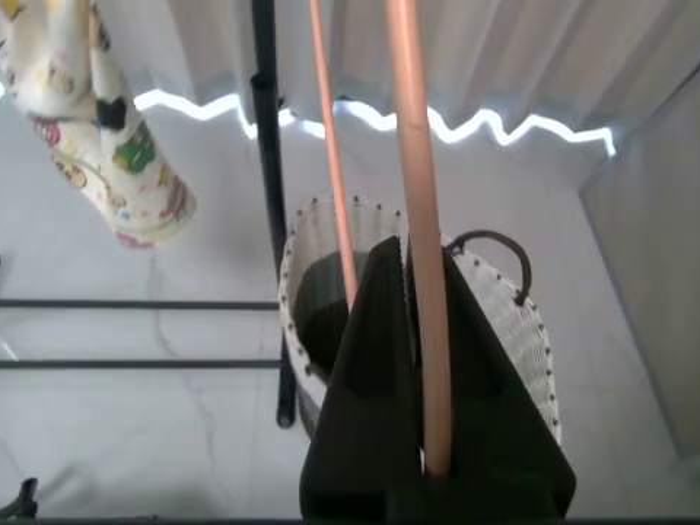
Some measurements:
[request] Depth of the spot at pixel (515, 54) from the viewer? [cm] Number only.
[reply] 124.3
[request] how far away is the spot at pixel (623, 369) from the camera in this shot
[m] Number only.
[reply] 1.157
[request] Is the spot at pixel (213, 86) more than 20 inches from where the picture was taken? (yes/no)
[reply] yes
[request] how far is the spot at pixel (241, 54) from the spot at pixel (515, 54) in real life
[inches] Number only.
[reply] 28.4
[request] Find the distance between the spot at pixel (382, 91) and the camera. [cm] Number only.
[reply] 136.8
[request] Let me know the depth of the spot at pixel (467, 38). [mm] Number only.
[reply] 1213
